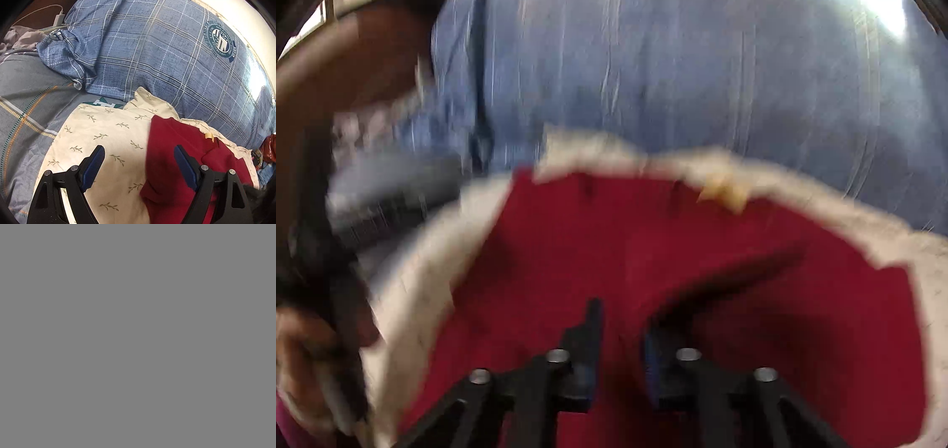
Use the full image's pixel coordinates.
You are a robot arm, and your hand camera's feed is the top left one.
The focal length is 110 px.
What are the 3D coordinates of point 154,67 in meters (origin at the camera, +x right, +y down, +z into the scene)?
(0.040, -0.132, 0.255)

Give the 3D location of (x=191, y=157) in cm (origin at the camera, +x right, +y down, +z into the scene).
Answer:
(4.7, 3.6, 8.3)

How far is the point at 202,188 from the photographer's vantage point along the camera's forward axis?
0.047 metres

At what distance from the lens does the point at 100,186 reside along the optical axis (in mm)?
119

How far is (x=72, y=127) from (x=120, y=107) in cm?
13.8

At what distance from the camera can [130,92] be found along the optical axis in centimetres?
30.1

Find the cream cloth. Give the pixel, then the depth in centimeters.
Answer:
[107, 131], 19.2 centimeters

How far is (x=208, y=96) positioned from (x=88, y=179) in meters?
0.350

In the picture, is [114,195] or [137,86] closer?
[114,195]

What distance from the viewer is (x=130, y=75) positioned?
267mm

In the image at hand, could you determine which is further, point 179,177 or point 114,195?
point 179,177

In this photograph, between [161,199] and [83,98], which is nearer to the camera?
[161,199]

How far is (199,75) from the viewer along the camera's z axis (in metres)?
0.256

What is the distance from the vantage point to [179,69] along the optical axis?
0.255 m

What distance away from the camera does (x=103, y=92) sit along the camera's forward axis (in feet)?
0.964

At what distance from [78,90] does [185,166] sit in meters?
0.300

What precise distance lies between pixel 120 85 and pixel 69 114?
6.31 inches

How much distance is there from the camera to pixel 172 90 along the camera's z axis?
276 millimetres
